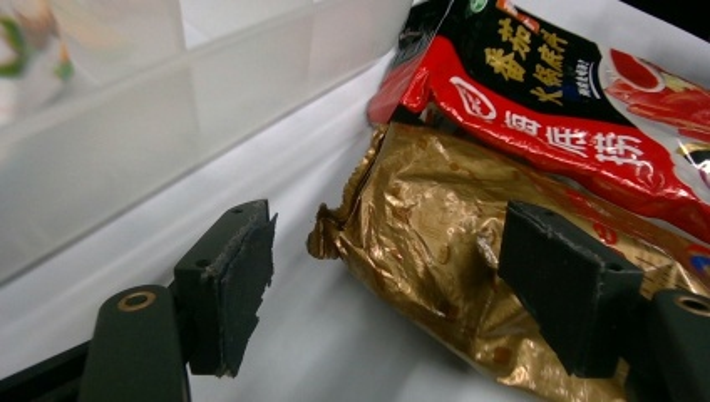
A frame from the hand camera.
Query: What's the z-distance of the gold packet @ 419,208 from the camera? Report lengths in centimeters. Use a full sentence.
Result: The distance between the lens and the gold packet @ 419,208 is 10.9 centimeters.
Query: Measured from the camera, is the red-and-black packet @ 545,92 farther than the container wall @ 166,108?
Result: yes
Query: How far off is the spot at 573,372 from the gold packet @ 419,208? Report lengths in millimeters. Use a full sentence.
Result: The distance from the gold packet @ 419,208 to the spot at 573,372 is 55 millimeters.
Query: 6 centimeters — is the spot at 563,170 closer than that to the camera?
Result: no
